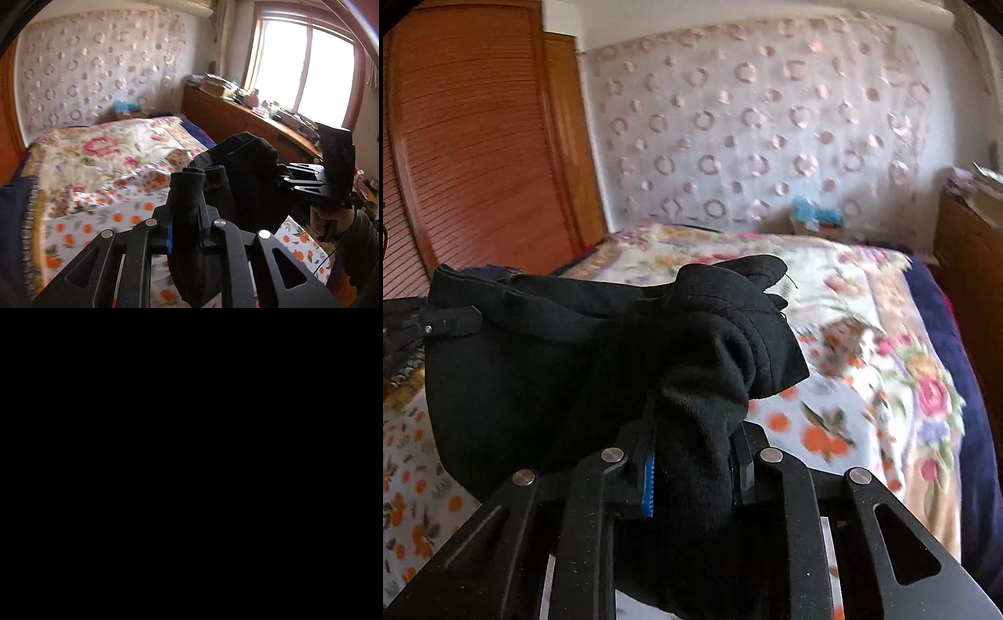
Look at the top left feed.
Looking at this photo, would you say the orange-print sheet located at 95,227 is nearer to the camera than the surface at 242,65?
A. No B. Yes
B
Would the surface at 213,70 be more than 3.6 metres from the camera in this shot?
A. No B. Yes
A
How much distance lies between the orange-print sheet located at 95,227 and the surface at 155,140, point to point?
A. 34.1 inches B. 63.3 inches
A
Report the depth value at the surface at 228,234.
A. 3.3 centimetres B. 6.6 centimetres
B
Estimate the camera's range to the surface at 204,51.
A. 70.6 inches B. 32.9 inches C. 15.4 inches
A
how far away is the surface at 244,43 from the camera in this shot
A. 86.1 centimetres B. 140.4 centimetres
B
